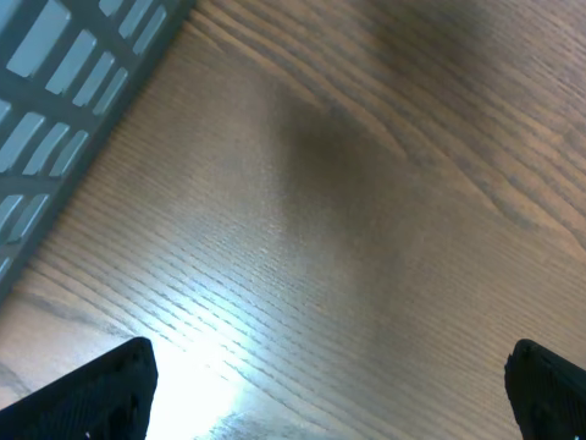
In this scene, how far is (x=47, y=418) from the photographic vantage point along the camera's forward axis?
0.216 ft

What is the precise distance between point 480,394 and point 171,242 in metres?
0.228

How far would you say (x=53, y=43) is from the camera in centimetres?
14.1

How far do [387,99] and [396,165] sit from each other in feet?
0.144

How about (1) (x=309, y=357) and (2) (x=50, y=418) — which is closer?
(2) (x=50, y=418)

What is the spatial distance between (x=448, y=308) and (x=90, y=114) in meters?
0.236

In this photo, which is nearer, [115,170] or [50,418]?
[50,418]

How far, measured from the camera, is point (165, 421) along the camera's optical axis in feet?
0.842

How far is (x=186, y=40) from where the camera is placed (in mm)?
256

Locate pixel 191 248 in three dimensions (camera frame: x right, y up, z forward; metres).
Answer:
(-0.063, -0.018, 0.256)

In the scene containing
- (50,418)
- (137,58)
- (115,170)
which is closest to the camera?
(50,418)

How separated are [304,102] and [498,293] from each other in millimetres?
183

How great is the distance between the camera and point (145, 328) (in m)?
0.256

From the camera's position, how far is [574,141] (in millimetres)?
258

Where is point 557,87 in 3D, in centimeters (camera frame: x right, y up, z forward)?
(18.4, 9.2, 25.8)

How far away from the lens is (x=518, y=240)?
258 millimetres

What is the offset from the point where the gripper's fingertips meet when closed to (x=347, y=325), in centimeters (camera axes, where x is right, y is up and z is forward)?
(2.8, -3.5, 16.2)

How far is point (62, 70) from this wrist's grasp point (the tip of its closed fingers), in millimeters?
142

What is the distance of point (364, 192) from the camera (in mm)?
257

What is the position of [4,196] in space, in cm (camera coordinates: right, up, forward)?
(-11.8, 1.0, 17.3)

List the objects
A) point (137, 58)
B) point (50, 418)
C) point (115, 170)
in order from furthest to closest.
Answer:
1. point (115, 170)
2. point (137, 58)
3. point (50, 418)

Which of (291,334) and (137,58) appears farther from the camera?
(291,334)

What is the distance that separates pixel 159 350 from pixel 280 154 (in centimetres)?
14.5

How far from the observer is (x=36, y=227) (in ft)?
0.738

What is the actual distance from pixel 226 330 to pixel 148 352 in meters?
0.161

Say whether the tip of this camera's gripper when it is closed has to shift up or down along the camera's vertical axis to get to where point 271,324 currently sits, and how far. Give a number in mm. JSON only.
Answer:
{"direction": "down", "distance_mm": 33}

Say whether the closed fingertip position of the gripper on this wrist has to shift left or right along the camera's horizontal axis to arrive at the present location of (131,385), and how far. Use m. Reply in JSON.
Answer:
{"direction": "left", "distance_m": 0.043}
